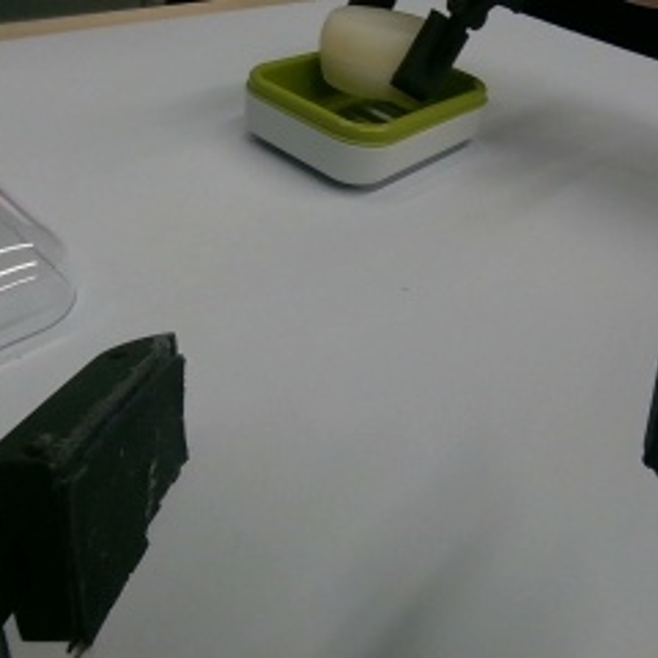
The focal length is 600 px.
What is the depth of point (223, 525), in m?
0.171
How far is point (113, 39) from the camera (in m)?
0.407
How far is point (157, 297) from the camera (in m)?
0.234
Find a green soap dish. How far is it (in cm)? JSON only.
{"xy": [363, 141], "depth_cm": 29.2}
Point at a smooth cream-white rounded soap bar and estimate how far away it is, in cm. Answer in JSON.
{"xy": [371, 34], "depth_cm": 31.3}
